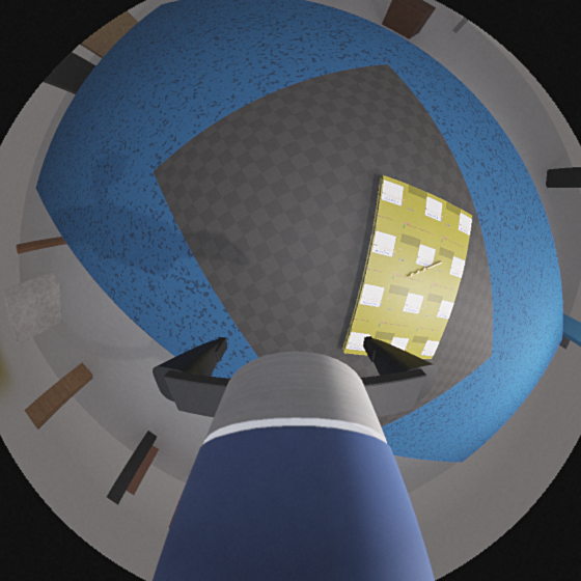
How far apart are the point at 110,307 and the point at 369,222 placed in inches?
72.09

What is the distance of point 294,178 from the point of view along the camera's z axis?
0.200 m

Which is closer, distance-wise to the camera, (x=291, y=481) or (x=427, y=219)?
(x=291, y=481)

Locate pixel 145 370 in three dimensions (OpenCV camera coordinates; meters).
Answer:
(-1.227, 0.681, 1.307)

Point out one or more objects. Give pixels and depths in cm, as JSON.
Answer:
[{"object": "book", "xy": [403, 251], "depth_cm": 20.6}]

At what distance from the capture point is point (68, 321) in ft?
4.178

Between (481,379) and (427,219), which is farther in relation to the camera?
(481,379)

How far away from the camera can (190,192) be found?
0.679ft

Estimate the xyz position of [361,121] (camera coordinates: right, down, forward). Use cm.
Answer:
(8.7, -20.5, 17.4)

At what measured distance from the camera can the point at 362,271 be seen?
0.737 feet

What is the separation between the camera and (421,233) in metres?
0.199

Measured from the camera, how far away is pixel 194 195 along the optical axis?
0.682 feet

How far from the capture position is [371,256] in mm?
210

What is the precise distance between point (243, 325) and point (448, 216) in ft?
0.991

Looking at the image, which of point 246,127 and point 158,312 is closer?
point 246,127

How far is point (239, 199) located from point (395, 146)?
0.204 m

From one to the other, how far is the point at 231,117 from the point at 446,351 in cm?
46.1

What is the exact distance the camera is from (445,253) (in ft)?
0.663
